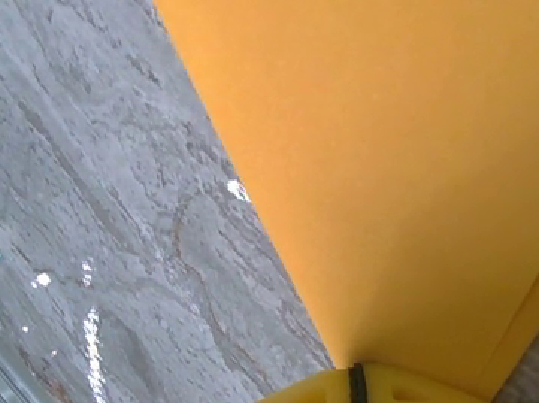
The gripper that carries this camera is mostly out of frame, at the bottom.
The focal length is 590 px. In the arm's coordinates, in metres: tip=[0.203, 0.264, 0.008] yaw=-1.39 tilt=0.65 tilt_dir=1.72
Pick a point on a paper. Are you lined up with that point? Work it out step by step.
Paper: pixel (421, 64)
Spot straight below the gripper: (364, 395)
Error right in the image: about 0.010 m
Error up in the image: about 0.055 m
Image right, in the arm's axes = (cos(yaw), sin(yaw)) = (cos(-1.39), sin(-1.39)) = (0.180, -0.984)
Image up, in the arm's axes = (-sin(yaw), cos(yaw)) = (0.984, 0.180)
Move = error right * image right + error up * image up = 0.010 * (0.180, -0.984) + 0.055 * (0.984, 0.180) = (0.056, 0.000) m
Goal = tip + move = (0.203, 0.264) + (0.056, 0.000) = (0.259, 0.264) m
Length of the move = sqrt(0.056^2 + 0.000^2) = 0.056 m
Lined up (within 0.02 m)? 0.056 >= 0.02, so no
